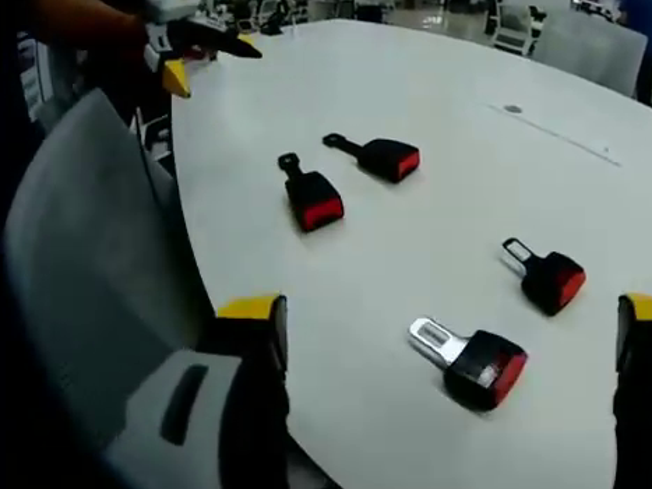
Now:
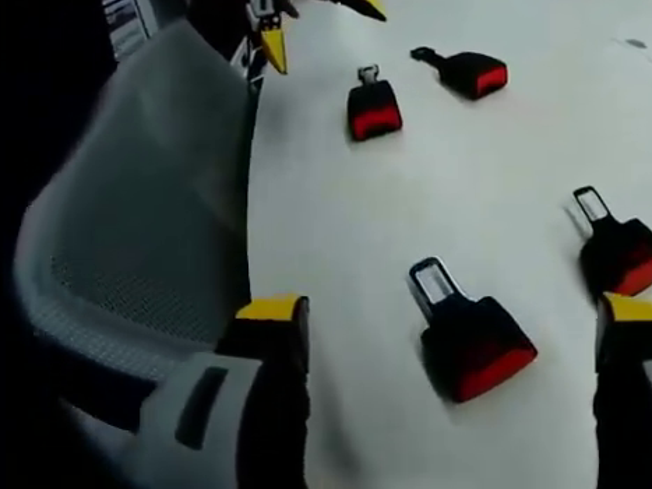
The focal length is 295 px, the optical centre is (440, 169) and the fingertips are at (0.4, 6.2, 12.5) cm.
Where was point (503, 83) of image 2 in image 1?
[417, 164]
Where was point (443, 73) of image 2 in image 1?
[360, 159]
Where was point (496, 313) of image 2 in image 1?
[492, 339]
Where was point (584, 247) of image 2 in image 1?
[522, 282]
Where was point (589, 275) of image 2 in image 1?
[535, 301]
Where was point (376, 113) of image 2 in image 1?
[322, 206]
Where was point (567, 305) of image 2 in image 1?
[527, 326]
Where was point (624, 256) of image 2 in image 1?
[554, 280]
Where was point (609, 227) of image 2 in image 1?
[536, 262]
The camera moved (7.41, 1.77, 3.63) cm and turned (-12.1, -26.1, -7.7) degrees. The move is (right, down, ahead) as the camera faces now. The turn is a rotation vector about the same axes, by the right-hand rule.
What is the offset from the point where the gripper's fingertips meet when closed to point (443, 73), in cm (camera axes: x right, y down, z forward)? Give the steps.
Match in image 1: (360, 159)
Lens distortion: small
Corrected for the turn = (360, 159) rotated by (12.1, 26.1, 7.7) degrees = (503, 93)
Disparity in x = 503 - 443 = 60 px
Pixels from centre = 503 - 440 = 63 px
Depth = (focal length * move right - pixels from centre * move ahead) / disparity = (295 * 7.41 - 63 * 3.63) / 60 = (2185.95 - 228.69) / 60 = 1957.26 / 60 = 32.6 cm
Right of the camera ≈ 0.3 cm
Down from the camera ≈ -11.0 cm
Offset = (right, down, depth) - fingertips = (0.3, -11.0, 32.6) - (0.4, 6.2, 12.5) = (-0.1, -17.2, 20.1) cm
Would closing now pinch that exact spot? no
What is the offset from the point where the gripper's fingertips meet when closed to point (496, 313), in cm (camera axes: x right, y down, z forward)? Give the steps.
Match in image 1: (492, 339)
Lens distortion: significant, but it mostly cancels in the depth
Corrected for the turn = (492, 339) rotated by (12.1, 26.1, 7.7) degrees = (616, 301)
Disparity in x = 616 - 496 = 120 px
Pixels from centre = 616 - 440 = 176 px
Depth = (focal length * move right - pixels from centre * move ahead) / disparity = (295 * 7.41 - 176 * 3.63) / 120 = (2185.95 - 638.88) / 120 = 1547.07 / 120 = 12.9 cm
Right of the camera ≈ 2.7 cm
Down from the camera ≈ 7.0 cm
Offset = (right, down, depth) - fingertips = (2.7, 7.0, 12.9) - (0.4, 6.2, 12.5) = (2.3, 0.8, 0.4) cm
Would closing now pinch that exact spot? maybe
